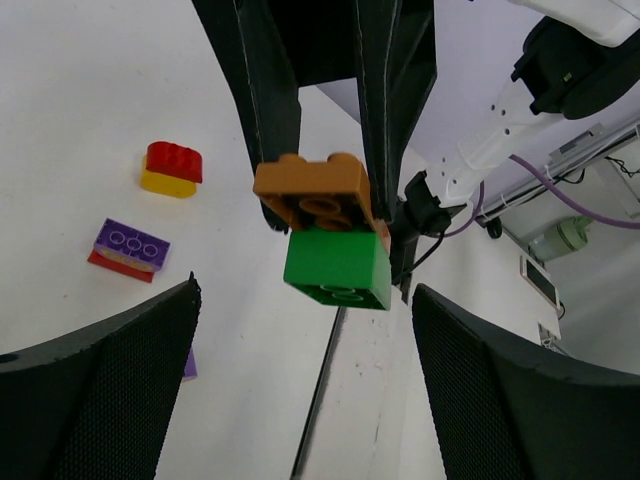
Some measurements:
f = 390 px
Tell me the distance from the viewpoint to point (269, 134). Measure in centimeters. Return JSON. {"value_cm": 13.0}
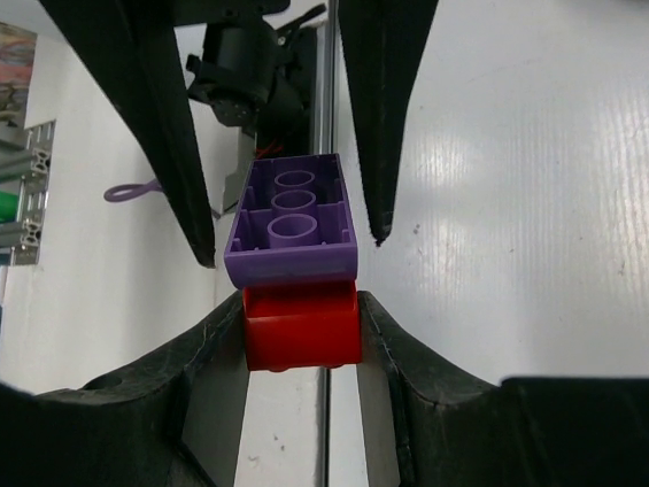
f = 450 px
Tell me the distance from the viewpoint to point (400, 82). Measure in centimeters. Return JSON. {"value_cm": 10.5}
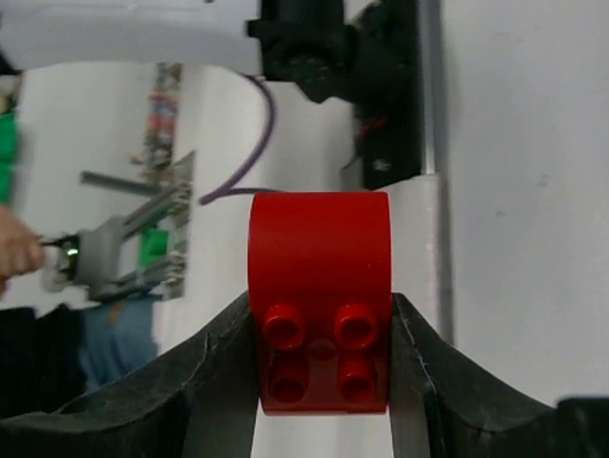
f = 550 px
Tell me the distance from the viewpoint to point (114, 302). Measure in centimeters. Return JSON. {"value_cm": 105.3}
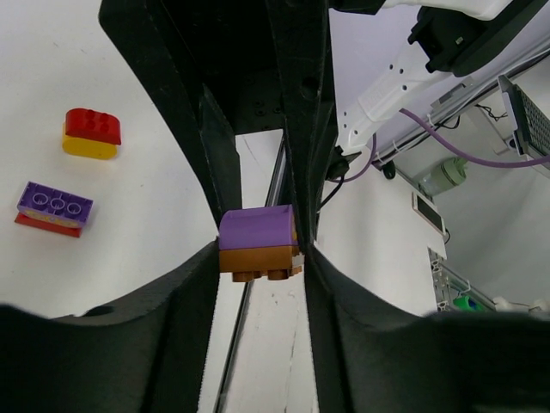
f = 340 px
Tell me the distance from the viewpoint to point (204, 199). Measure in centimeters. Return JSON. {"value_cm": 52.7}
